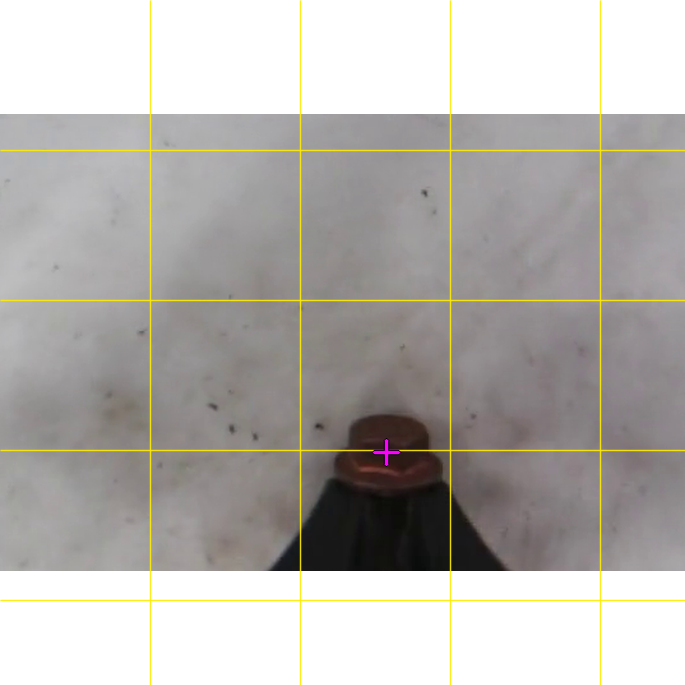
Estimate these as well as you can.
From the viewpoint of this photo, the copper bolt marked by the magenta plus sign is 4.5 in away.
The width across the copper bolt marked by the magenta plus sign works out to 0.7 in.
